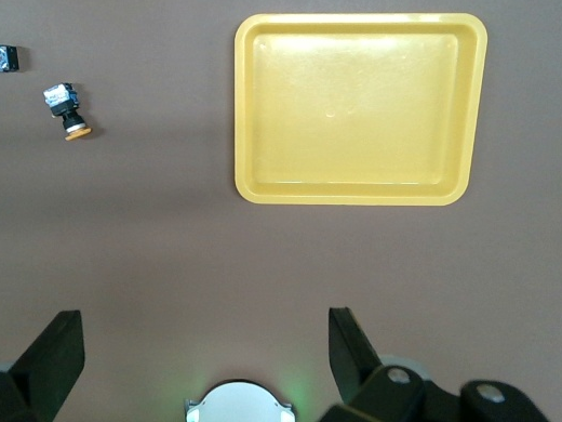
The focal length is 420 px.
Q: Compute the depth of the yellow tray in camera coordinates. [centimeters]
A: 60
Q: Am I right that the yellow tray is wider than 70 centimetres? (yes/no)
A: no
